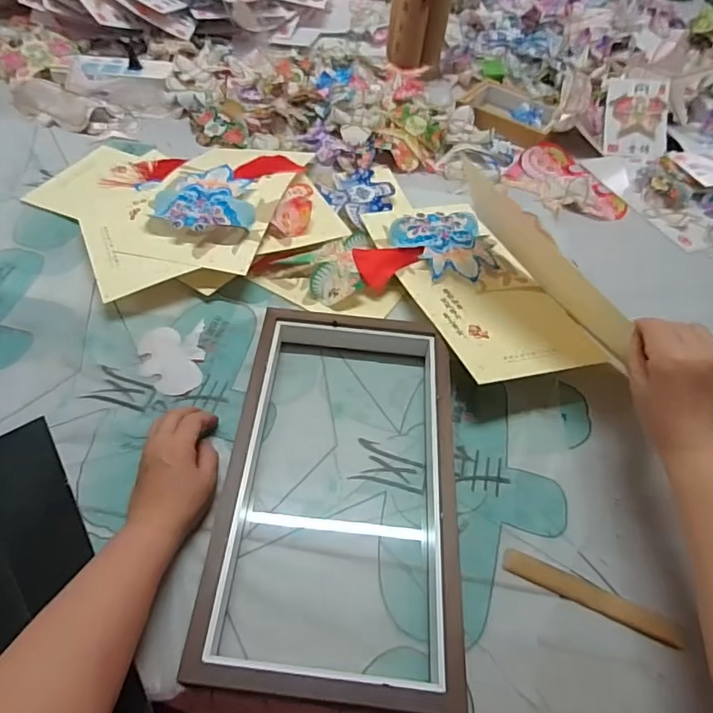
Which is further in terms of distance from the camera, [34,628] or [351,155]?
[351,155]

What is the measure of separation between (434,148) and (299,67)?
35.6 centimetres

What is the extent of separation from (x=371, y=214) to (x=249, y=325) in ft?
0.801

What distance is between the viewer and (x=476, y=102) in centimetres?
98.8

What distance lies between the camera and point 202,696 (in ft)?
1.343

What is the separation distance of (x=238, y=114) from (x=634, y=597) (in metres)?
0.846

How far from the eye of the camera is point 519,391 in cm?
59.3

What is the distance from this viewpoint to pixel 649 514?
0.522 metres

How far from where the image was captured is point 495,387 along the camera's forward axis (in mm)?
594

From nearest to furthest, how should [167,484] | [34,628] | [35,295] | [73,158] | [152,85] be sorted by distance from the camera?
[34,628] < [167,484] < [35,295] < [73,158] < [152,85]

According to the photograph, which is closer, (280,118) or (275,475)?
(275,475)

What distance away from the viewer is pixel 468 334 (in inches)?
22.86

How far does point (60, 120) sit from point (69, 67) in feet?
0.544

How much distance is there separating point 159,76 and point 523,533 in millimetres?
960

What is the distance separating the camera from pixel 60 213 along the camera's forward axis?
27.17 inches

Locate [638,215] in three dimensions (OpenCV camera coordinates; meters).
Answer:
(0.428, -0.217, 0.813)

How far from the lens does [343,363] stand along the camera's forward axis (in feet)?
1.967

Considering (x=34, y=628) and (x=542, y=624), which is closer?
(x=34, y=628)

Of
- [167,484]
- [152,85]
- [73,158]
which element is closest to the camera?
[167,484]

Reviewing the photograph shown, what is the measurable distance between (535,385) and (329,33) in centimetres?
95.5

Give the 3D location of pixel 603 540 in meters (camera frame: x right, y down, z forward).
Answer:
(0.223, 0.165, 0.504)

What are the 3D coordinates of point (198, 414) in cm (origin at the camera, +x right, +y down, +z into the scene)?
(-15.3, 5.4, 50.7)

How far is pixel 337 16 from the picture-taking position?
120.2cm
